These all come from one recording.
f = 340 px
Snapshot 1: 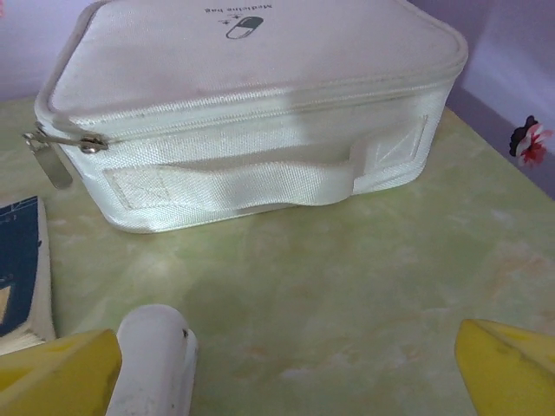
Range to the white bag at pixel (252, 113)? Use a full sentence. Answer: From the lens, the white bag at pixel (252, 113) is about 0.175 metres away.
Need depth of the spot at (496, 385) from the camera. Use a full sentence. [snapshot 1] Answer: In camera coordinates, the spot at (496, 385) has a depth of 0.077 metres.
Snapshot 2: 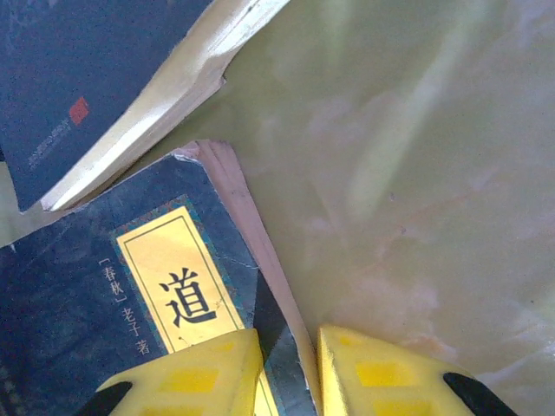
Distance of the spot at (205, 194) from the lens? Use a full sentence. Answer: The spot at (205, 194) has a depth from the camera of 0.085 metres.
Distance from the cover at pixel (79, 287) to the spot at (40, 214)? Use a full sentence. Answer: The distance of the spot at (40, 214) from the cover at pixel (79, 287) is about 0.043 metres.
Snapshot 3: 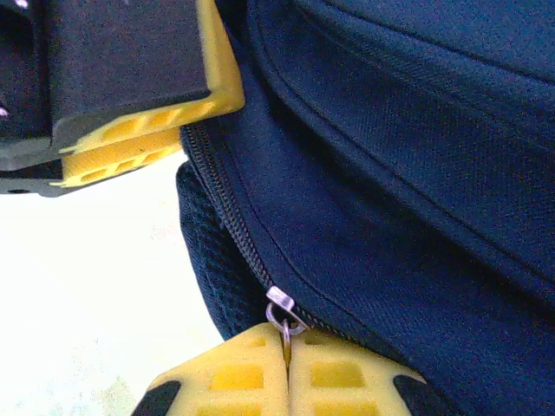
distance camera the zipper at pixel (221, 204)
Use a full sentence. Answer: In camera coordinates, the zipper at pixel (221, 204) has a depth of 0.104 metres.
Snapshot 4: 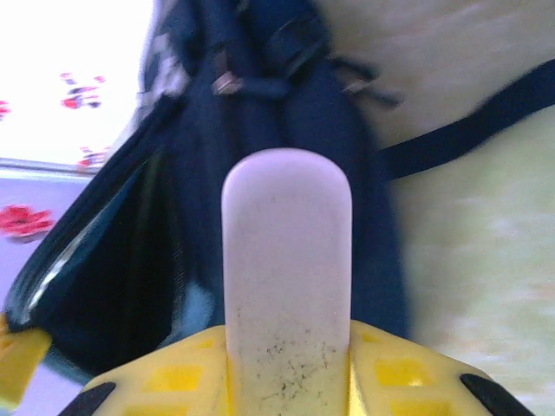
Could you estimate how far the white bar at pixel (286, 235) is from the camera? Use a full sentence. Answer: The distance between the camera and the white bar at pixel (286, 235) comes out to 0.070 metres.
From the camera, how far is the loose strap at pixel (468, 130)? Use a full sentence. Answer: Judging by eye, the loose strap at pixel (468, 130) is 0.216 metres from the camera.
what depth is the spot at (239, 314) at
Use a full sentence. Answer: Looking through the camera, the spot at (239, 314) is about 0.071 metres away.
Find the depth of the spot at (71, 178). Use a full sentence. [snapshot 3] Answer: Along the camera's viewing axis, the spot at (71, 178) is 0.102 metres out.
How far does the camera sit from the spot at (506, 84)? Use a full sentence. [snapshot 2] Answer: The spot at (506, 84) is at a depth of 0.067 metres.
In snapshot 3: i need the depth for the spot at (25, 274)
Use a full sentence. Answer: The z-distance from the camera to the spot at (25, 274) is 0.233 metres.
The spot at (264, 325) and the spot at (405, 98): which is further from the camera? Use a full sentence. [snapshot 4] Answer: Checking the spot at (264, 325) against the spot at (405, 98), the farther from the camera turns out to be the spot at (405, 98).
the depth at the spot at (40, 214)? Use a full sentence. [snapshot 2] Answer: From the lens, the spot at (40, 214) is about 0.130 metres away.
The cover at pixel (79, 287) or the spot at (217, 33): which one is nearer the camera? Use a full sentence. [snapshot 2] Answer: Of the two, the cover at pixel (79, 287) and the spot at (217, 33), the one nearest the camera is the spot at (217, 33).
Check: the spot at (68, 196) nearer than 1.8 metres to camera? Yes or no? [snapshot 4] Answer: yes
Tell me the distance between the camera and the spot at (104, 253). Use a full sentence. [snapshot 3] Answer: The distance between the camera and the spot at (104, 253) comes out to 0.202 metres.
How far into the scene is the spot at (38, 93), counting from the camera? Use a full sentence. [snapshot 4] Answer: The spot at (38, 93) lies at roughly 0.547 metres from the camera.
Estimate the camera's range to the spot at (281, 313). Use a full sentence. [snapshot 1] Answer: In camera coordinates, the spot at (281, 313) has a depth of 0.191 metres.
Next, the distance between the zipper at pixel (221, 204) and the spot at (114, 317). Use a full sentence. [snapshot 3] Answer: The 3D distance between the zipper at pixel (221, 204) and the spot at (114, 317) comes to 0.132 metres.
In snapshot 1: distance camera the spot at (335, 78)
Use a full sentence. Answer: The depth of the spot at (335, 78) is 0.177 metres.
